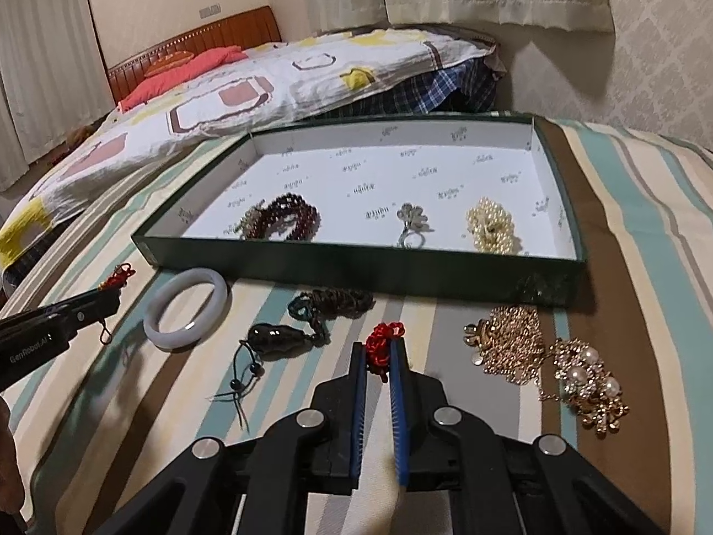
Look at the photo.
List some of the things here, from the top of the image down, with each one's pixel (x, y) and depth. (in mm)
red pillow: [151, 88], 1561 mm
green jewelry box: [392, 196], 272 mm
dark red bead bracelet: [287, 209], 263 mm
white pearl necklace: [491, 226], 200 mm
black bead necklace: [314, 307], 187 mm
white jade bangle: [206, 319], 192 mm
gold chain necklace: [510, 343], 154 mm

